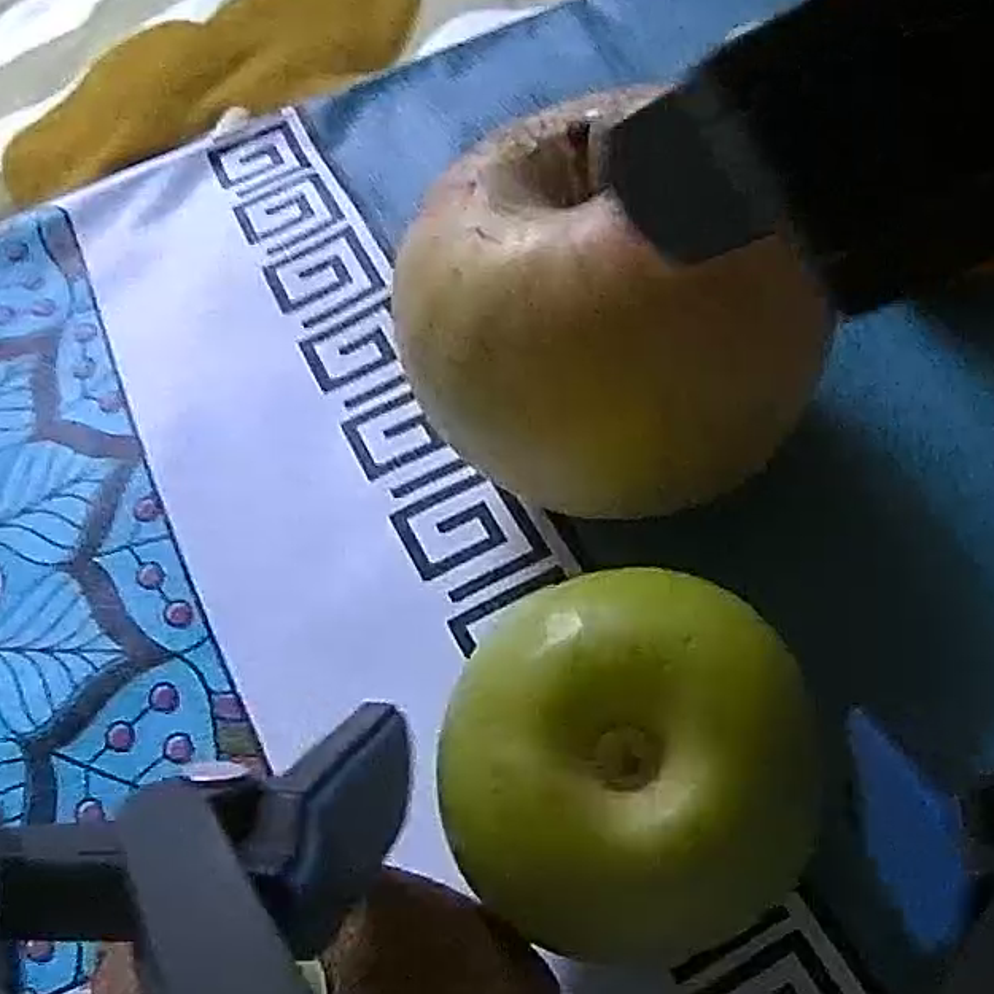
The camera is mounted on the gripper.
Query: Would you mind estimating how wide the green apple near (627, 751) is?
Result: 0.045 m wide.
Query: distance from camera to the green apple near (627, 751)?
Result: I'd estimate 0.133 m.
